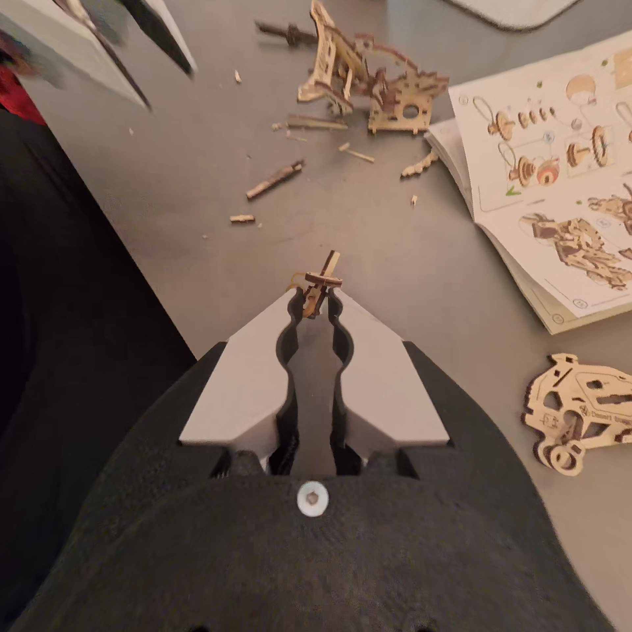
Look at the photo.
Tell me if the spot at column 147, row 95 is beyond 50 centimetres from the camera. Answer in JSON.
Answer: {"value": false}
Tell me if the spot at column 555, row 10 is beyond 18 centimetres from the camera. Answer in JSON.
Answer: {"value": true}
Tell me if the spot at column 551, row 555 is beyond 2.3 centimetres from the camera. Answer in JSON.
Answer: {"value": true}
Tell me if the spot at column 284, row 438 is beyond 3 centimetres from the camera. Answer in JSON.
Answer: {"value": true}
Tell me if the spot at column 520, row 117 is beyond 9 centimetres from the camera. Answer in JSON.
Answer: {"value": true}
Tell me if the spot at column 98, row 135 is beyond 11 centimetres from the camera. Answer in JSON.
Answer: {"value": true}
